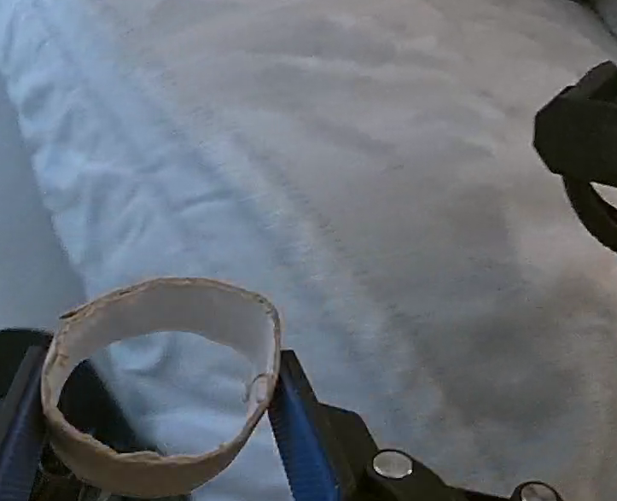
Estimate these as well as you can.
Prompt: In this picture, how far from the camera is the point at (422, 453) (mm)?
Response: 154 mm

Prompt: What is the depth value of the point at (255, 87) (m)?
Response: 0.213 m

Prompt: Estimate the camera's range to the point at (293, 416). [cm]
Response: 10.3 cm

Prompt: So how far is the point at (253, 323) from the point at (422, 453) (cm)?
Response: 7.4 cm

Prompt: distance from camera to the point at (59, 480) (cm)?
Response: 44.1 cm

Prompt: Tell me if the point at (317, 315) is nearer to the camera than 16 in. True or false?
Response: True

